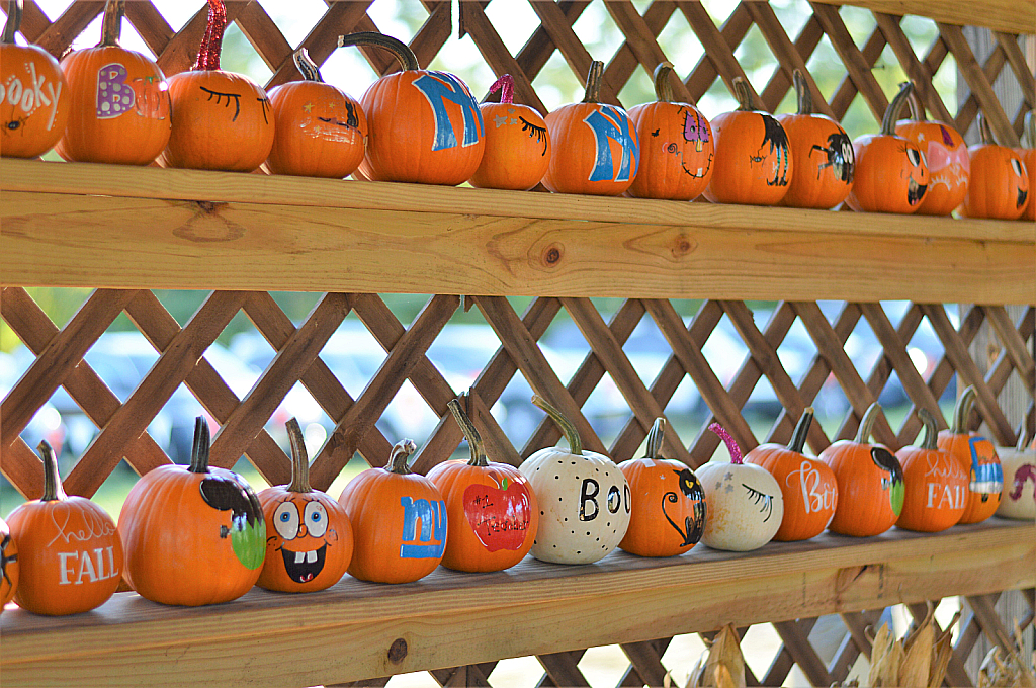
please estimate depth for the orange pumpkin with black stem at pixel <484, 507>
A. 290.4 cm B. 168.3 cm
B.
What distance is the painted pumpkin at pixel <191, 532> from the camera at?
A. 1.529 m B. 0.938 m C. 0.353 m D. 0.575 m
A.
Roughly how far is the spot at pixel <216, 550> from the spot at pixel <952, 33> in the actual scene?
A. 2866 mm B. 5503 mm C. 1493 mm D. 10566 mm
C.
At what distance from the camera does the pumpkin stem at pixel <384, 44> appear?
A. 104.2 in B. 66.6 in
B.
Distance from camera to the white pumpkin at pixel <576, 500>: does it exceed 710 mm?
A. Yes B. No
A.
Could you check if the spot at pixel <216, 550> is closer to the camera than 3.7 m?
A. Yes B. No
A.
